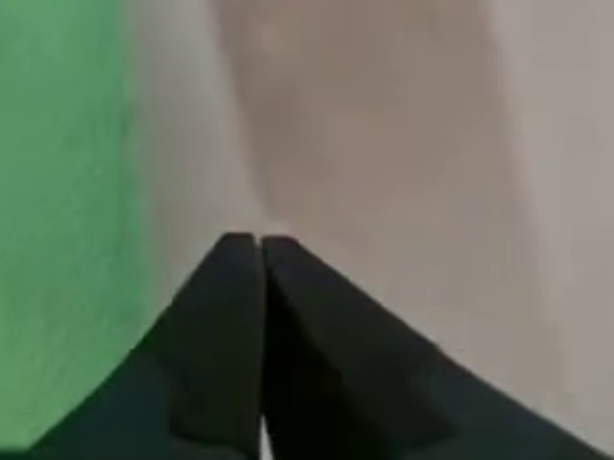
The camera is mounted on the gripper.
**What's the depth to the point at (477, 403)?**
71 millimetres

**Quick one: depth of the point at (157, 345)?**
78 millimetres

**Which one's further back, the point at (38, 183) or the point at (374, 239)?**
the point at (374, 239)

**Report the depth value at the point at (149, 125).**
137 millimetres

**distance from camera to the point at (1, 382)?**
137 millimetres

